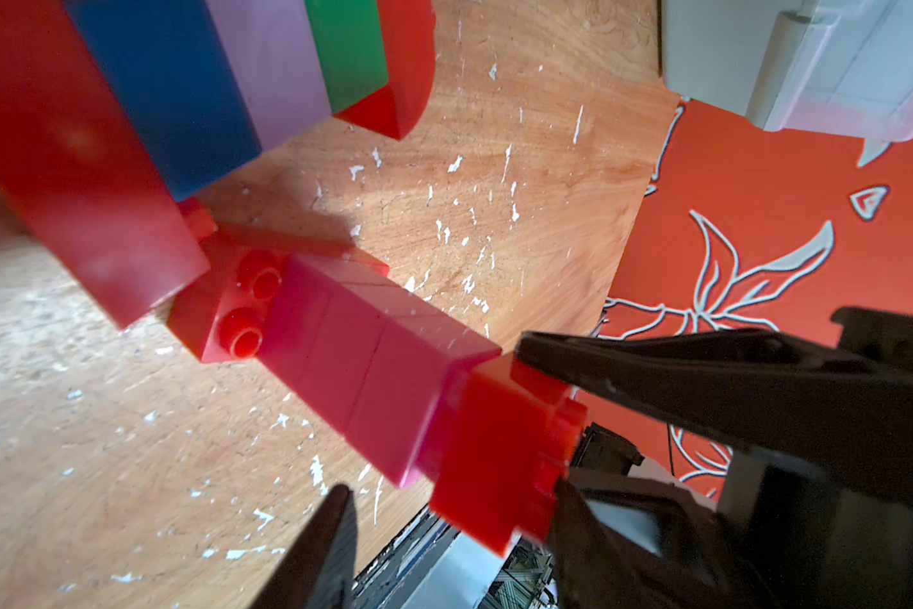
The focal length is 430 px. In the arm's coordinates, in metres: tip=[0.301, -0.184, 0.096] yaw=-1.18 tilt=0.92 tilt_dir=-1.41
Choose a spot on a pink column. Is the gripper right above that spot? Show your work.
Pink column: at (367, 367)
Spot straight below the gripper: (443, 503)
Error right in the picture ≈ 0.006 m (measured parallel to the ground, though from here the point appears left of the landing spot)
Error up in the picture ≈ 0.017 m
Picture right, in the arm's axes = (cos(yaw), sin(yaw)) = (cos(-1.18), sin(-1.18)) = (0.381, -0.925)
Picture up, in the arm's axes = (-sin(yaw), cos(yaw)) = (0.925, 0.381)
Move = error right × picture right + error up × picture up = 0.006 × (0.381, -0.925) + 0.017 × (0.925, 0.381) = (0.018, 0.001) m
Target = tip + move = (0.301, -0.184) + (0.018, 0.001) = (0.319, -0.183) m
Distance to move = √(0.018² + 0.001²) = 0.018 m
Lined up (within 0.02 m)? 0.018 < 0.02, so yes
